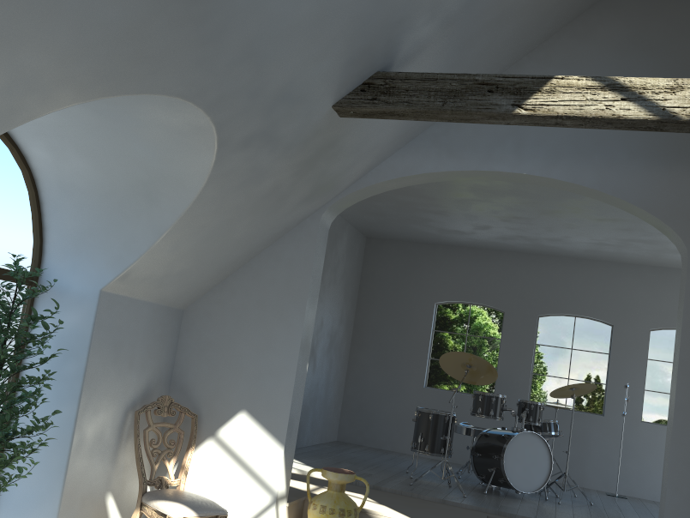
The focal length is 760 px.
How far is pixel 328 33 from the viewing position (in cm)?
394

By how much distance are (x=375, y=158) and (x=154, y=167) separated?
5.81 ft

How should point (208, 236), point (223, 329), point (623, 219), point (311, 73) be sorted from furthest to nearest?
point (623, 219)
point (223, 329)
point (208, 236)
point (311, 73)

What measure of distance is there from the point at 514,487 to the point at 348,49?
524 centimetres

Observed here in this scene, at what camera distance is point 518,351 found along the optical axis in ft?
33.8

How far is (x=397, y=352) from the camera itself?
423 inches

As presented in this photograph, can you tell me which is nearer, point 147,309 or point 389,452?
point 147,309

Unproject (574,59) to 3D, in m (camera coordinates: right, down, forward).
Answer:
(1.64, -1.43, 5.54)

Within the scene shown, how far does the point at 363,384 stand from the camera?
424 inches

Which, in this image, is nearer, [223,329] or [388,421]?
[223,329]

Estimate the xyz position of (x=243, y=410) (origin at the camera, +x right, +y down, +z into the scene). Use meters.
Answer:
(-0.77, 1.15, 5.74)

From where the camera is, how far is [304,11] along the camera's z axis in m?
3.66

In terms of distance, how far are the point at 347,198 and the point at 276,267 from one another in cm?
76

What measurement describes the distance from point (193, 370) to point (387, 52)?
2910 mm

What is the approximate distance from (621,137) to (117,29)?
12.0 feet

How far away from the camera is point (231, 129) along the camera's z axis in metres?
4.17

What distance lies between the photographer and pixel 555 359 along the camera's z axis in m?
10.3

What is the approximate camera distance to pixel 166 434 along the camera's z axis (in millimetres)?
5583

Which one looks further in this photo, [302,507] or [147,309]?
[302,507]

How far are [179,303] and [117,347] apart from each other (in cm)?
80

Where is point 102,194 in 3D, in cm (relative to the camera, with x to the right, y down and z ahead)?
(-155, -41, 479)

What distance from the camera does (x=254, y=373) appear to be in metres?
5.77

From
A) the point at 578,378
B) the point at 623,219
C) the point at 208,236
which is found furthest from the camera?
the point at 578,378
